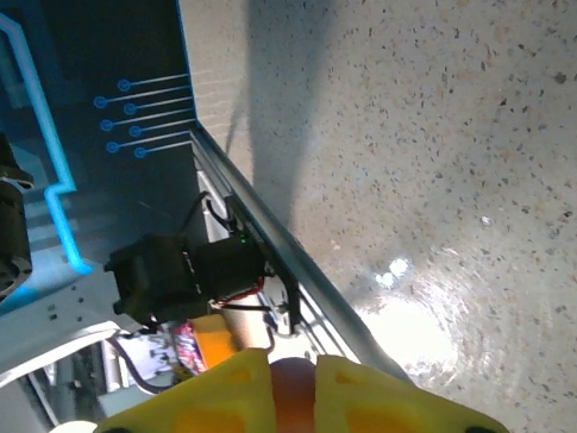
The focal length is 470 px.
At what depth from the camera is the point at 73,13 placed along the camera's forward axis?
2.026ft

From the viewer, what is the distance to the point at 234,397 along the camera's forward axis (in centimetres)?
7.3

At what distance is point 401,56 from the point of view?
20.2 cm

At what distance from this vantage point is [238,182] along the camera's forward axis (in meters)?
0.560

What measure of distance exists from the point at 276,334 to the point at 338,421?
1.653ft

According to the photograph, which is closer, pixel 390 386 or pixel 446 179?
pixel 390 386

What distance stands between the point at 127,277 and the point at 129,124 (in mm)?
341

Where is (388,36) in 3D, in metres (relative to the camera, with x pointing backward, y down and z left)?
(-0.207, -0.081, -0.045)

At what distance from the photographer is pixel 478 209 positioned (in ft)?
0.601

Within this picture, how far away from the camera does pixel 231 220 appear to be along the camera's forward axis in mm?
579

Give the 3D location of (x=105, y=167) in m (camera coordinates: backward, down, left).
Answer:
(-0.734, -0.078, 0.290)

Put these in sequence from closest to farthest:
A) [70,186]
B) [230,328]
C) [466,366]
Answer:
1. [466,366]
2. [70,186]
3. [230,328]

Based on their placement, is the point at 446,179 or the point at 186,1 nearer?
the point at 446,179

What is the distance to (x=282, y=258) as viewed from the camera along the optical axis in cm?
45.7

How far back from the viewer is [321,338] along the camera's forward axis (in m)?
0.409

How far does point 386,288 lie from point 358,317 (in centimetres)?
6.0

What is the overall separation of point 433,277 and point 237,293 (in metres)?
0.303
